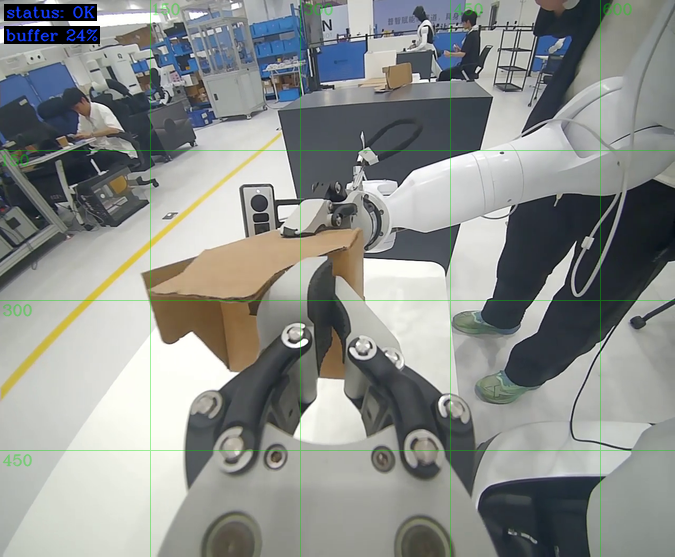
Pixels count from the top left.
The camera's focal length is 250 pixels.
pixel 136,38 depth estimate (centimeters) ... 503.8
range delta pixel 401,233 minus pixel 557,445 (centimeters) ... 59.7
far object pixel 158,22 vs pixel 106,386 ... pixel 158,22
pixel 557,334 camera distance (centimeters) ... 72.3
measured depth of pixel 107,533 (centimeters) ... 29.0
